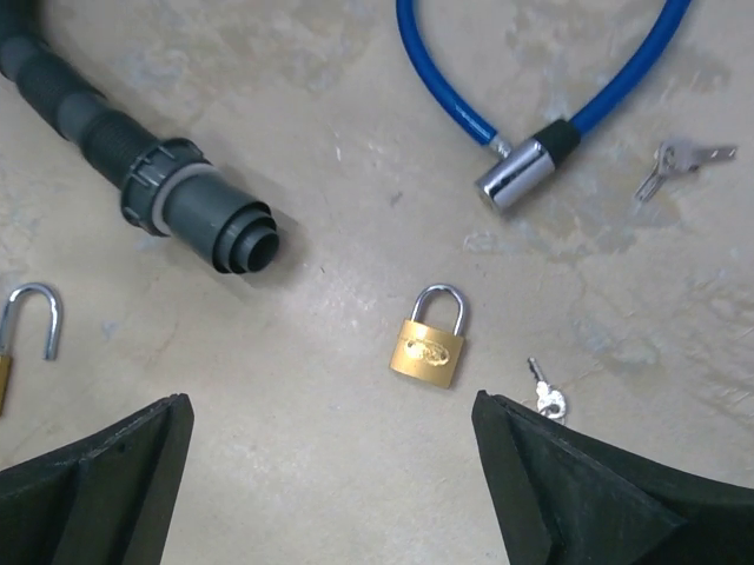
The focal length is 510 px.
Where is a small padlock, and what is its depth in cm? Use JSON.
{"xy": [425, 353], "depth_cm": 29.5}
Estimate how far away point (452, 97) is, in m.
0.311
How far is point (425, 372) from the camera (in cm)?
29.4
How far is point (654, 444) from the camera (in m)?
0.262
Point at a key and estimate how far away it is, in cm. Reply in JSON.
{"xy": [550, 403], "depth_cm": 27.9}
